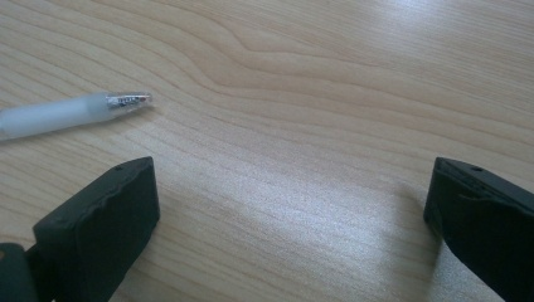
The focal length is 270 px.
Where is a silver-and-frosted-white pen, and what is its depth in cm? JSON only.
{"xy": [30, 120], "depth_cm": 10.5}
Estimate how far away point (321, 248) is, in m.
0.09
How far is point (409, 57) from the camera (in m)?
0.13
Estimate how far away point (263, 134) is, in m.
0.11
